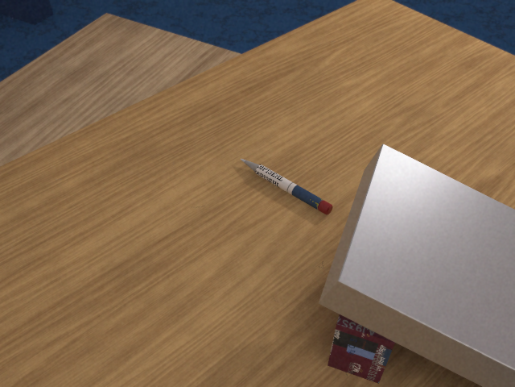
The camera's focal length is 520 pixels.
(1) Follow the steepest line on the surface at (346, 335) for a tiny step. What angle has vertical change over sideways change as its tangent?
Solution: 90 degrees
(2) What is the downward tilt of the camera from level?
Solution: 47 degrees
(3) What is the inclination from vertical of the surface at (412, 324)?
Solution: 0 degrees
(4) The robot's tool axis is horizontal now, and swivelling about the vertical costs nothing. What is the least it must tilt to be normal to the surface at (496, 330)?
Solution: 73 degrees
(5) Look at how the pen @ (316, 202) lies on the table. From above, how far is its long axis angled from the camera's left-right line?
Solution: 40 degrees
